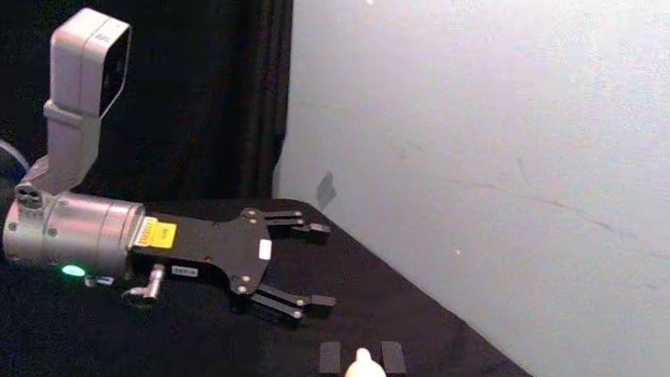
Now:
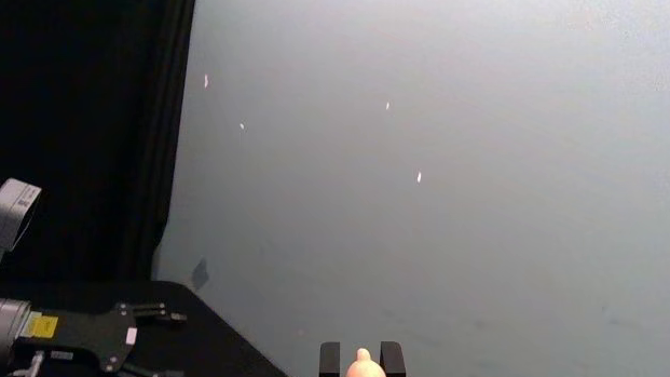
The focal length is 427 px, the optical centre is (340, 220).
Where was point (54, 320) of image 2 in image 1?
[172, 227]
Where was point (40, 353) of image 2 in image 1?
[159, 268]
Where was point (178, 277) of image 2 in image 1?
[302, 194]
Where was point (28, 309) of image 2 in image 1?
[141, 213]
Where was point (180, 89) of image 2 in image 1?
out of view
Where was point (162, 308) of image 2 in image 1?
[298, 216]
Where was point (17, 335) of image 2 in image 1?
[131, 244]
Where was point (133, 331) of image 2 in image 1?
[266, 243]
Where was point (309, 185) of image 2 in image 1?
[470, 59]
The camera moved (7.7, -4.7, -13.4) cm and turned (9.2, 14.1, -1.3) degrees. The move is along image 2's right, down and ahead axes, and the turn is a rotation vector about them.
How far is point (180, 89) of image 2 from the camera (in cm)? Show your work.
Match in image 1: out of view, so can't triangulate
Depth ≈ 99.9 cm
